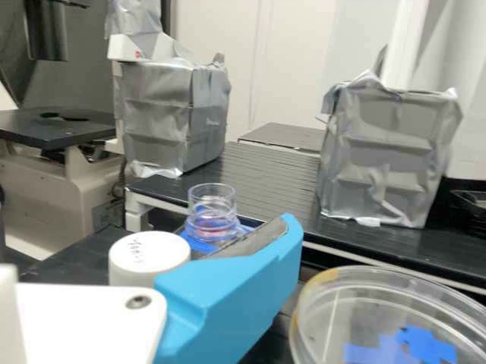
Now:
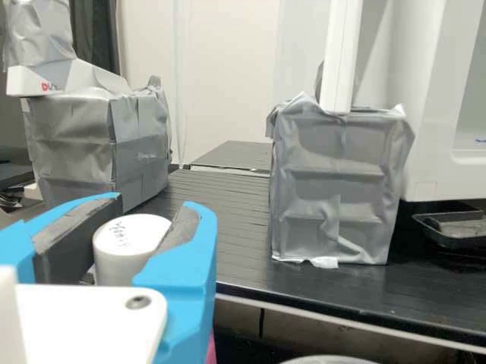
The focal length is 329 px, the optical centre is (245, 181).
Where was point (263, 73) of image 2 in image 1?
[308, 60]
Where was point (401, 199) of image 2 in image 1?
[443, 175]
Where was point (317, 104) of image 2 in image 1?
[380, 81]
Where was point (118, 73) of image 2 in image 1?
hidden
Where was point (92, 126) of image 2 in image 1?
[175, 91]
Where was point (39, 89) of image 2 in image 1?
[134, 56]
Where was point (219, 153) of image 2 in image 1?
[265, 132]
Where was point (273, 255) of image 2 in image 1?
[322, 212]
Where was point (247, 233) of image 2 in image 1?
[298, 195]
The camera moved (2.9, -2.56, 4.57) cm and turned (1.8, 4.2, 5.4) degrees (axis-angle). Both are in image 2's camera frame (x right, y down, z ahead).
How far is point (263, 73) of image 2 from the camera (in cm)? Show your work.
In image 1: (308, 60)
Lens distortion: small
Without the rotation = (308, 60) rotated by (-1.8, -4.2, -5.4) degrees = (272, 69)
Shift in x = 272 − 263 = 9 px, too small to triangulate
Depth ≈ 103.1 cm
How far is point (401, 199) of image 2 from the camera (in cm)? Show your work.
In image 1: (443, 175)
Lens distortion: small
Without the rotation = (443, 175) rotated by (-1.8, -4.2, -5.4) degrees = (410, 169)
Shift in y = 169 − 199 = -30 px
Pixels from centre = 169 − 181 = -12 px
Depth = (focal length × move down − pixels from centre × move ahead) / shift = (329 × (-2.56) − (-12) × 4.57) / (-30) = (-842.24 − (-54.84)) / (-30) = -787.4 / (-30) = 26.2 cm
